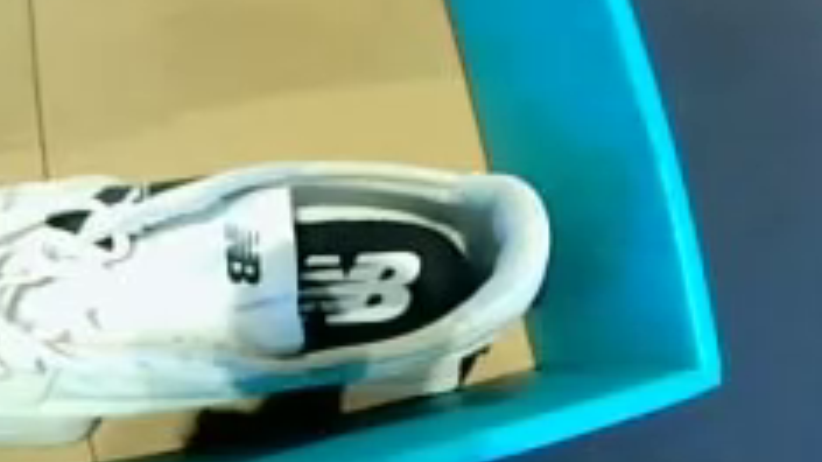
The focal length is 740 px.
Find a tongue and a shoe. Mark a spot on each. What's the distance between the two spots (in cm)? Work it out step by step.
Tongue: pixel (208, 278), depth ≈ 22.7 cm
Shoe: pixel (22, 313), depth ≈ 23.3 cm
Gap in the image plane ≈ 6.8 cm
Depth gap = 23.3 - 22.7 = 0.6 cm
Straight-line distance = √(gap in the image plane² + depth gap²) = √(6.8² + 0.6²) = 6.8 cm
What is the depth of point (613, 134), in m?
0.244
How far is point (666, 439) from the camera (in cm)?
35.8
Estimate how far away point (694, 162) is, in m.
0.384
